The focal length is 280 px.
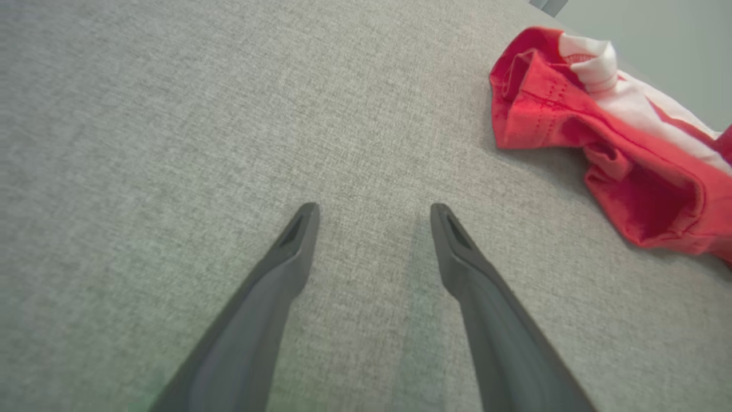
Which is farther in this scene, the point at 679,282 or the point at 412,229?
the point at 679,282

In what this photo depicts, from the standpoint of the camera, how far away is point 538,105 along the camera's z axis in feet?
0.390

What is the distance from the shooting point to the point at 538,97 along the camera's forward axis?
119mm

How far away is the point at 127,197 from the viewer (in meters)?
0.080

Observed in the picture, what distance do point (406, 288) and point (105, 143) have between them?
0.105 meters

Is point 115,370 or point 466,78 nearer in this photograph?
point 115,370

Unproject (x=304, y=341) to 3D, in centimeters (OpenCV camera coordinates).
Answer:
(-1.8, 4.1, 8.0)

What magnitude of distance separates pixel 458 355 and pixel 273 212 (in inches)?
2.93

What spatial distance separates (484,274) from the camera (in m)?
0.074

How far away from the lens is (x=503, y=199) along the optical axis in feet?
0.390

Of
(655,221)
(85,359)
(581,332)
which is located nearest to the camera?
(85,359)

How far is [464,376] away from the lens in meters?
0.087

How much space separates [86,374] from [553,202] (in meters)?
0.172

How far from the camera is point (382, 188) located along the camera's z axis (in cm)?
10.4

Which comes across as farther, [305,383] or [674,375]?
[674,375]

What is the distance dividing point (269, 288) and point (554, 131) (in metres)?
0.128

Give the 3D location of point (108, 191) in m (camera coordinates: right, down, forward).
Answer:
(-0.075, -0.002, 0.079)

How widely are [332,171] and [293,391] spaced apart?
0.068 meters

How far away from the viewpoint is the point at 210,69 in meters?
0.104

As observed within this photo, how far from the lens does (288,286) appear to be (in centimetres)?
7.5

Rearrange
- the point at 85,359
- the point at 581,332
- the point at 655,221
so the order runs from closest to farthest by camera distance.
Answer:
1. the point at 85,359
2. the point at 581,332
3. the point at 655,221

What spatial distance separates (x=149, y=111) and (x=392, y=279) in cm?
9.8

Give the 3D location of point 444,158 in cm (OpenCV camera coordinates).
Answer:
(3.3, -1.7, 11.9)
